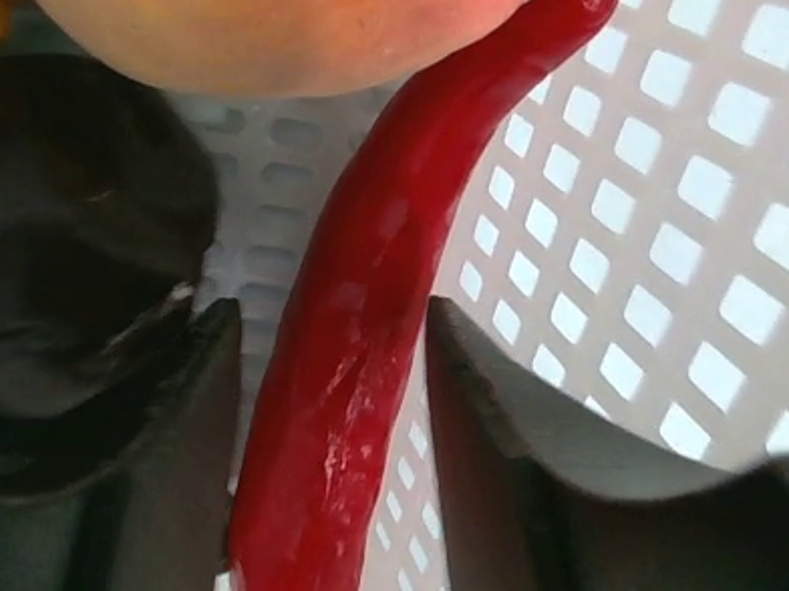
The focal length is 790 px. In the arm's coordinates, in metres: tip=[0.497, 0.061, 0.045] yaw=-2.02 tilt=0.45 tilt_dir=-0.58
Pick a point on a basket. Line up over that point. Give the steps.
Basket: pixel (777, 37)
Where the gripper would land: (331, 316)
Offset right in the image ≈ 0.054 m
Offset up in the image ≈ 0.059 m
Image right, in the arm's axes = (cos(yaw), sin(yaw)) = (cos(-2.02), sin(-2.02)) = (-0.434, -0.901)
Image up, in the arm's axes = (-sin(yaw), cos(yaw)) = (0.901, -0.434)
Move = offset right · image right + offset up · image up = 0.054 · (-0.434, -0.901) + 0.059 · (0.901, -0.434) = (0.030, -0.074) m
Goal = tip + move = (0.497, 0.061) + (0.030, -0.074) = (0.527, -0.013) m
Length of the move = √(0.030² + (-0.074)²) = 0.080 m
Lined up before moving (within 0.02 m)? 0.080 ≥ 0.02, so no
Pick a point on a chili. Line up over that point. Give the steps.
Chili: pixel (395, 218)
Where the gripper would land: (331, 316)
Offset right in the image ≈ 0.009 m
Offset up in the image ≈ 0.029 m
Image right, in the arm's axes = (cos(yaw), sin(yaw)) = (cos(-2.02), sin(-2.02)) = (-0.434, -0.901)
Image up, in the arm's axes = (-sin(yaw), cos(yaw)) = (0.901, -0.434)
Move = offset right · image right + offset up · image up = 0.009 · (-0.434, -0.901) + 0.029 · (0.901, -0.434) = (0.022, -0.021) m
Goal = tip + move = (0.497, 0.061) + (0.022, -0.021) = (0.519, 0.040) m
Length of the move = √(0.022² + (-0.021)²) = 0.030 m
Lined up before moving (within 0.02 m)? 0.030 ≥ 0.02, so no
